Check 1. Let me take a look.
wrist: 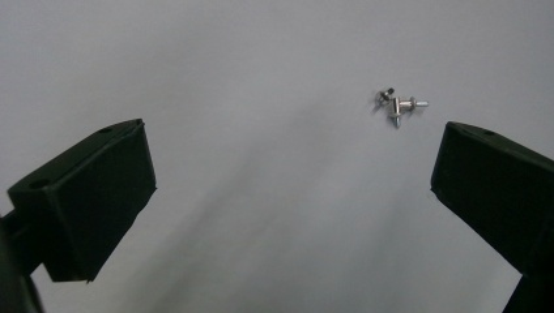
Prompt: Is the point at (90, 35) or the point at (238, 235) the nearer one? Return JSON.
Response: {"estimate": "point at (238, 235)"}

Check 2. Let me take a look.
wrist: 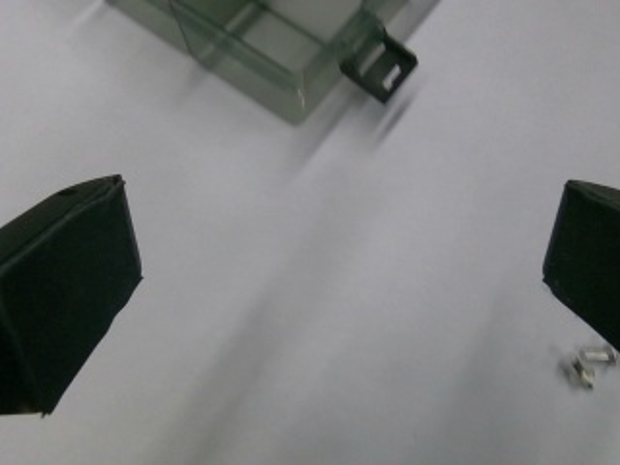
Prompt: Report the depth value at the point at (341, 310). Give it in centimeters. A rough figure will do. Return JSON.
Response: {"estimate_cm": 17}

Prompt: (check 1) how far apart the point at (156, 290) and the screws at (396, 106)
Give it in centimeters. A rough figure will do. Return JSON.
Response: {"estimate_cm": 16}

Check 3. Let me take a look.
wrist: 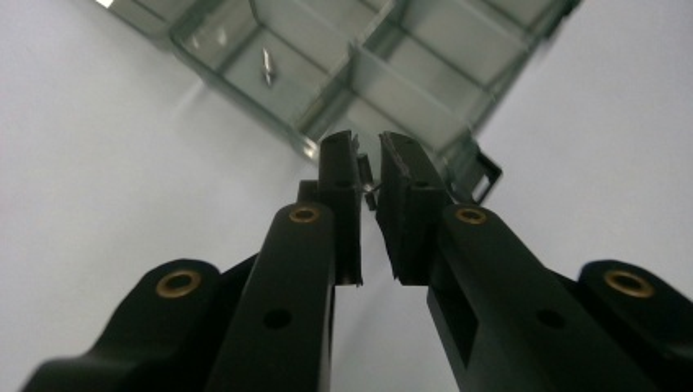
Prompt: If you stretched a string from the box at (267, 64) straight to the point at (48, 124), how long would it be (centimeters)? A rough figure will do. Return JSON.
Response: {"estimate_cm": 12}

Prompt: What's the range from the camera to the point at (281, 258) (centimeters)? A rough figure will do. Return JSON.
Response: {"estimate_cm": 7}

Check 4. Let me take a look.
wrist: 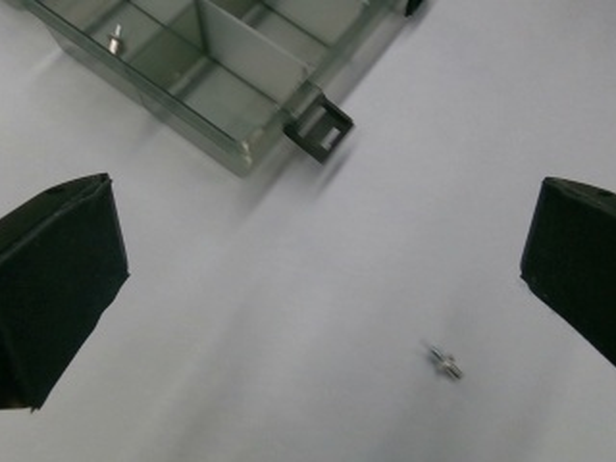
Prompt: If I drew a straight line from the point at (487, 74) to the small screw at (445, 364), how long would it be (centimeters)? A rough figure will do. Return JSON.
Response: {"estimate_cm": 17}

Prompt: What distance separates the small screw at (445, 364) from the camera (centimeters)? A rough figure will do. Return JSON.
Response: {"estimate_cm": 19}

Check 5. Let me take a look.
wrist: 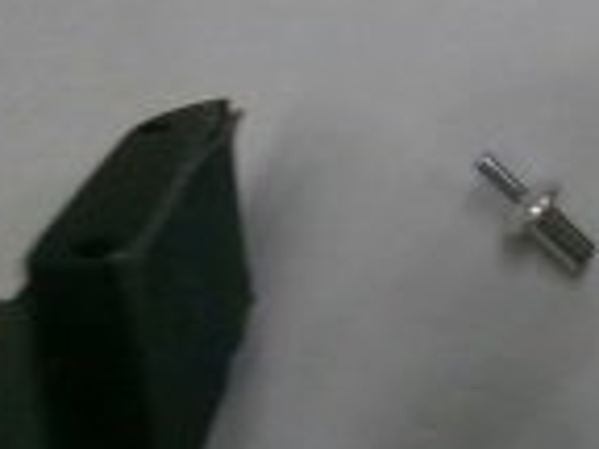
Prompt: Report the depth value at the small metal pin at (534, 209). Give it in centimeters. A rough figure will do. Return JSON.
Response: {"estimate_cm": 12}

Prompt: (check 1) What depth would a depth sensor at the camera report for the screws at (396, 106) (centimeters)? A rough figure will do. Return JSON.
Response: {"estimate_cm": 17}

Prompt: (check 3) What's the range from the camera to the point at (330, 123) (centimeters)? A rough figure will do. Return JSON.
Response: {"estimate_cm": 19}

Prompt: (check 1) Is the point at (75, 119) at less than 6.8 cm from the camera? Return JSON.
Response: {"estimate": false}

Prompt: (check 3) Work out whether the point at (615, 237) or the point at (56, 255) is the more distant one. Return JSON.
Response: {"estimate": "point at (615, 237)"}

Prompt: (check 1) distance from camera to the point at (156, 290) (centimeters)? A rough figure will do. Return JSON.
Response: {"estimate_cm": 13}

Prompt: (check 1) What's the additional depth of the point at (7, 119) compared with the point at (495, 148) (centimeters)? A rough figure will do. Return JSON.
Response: {"estimate_cm": 8}

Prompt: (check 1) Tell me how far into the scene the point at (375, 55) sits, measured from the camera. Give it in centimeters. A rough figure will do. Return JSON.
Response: {"estimate_cm": 18}

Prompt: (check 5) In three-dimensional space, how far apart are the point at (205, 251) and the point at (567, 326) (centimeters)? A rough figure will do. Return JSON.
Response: {"estimate_cm": 5}

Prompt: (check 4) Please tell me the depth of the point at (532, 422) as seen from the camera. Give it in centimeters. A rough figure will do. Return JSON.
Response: {"estimate_cm": 19}

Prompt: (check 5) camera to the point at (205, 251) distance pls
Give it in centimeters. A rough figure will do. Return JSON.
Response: {"estimate_cm": 9}

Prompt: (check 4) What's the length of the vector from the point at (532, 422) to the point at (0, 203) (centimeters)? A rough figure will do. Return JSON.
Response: {"estimate_cm": 27}

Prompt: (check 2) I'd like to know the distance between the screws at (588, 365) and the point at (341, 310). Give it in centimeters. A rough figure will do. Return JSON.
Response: {"estimate_cm": 10}

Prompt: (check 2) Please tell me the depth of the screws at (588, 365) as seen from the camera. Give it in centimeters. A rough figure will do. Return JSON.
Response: {"estimate_cm": 17}

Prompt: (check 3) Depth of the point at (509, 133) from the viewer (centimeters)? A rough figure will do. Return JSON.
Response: {"estimate_cm": 20}

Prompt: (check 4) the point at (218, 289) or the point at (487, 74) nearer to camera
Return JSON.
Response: {"estimate": "point at (218, 289)"}

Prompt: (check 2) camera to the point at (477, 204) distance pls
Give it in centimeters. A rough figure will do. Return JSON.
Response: {"estimate_cm": 19}

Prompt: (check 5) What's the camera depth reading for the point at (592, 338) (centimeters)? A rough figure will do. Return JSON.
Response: {"estimate_cm": 11}

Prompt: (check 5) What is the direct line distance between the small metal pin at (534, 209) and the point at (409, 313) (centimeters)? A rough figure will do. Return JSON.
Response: {"estimate_cm": 2}

